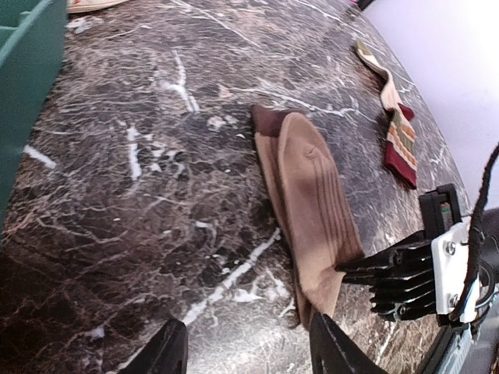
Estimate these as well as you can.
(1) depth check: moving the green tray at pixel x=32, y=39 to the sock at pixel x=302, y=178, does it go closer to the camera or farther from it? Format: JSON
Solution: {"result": "farther"}
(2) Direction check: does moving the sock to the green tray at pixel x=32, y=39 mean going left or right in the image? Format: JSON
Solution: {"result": "left"}
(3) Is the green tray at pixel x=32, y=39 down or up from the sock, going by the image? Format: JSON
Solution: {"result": "up"}
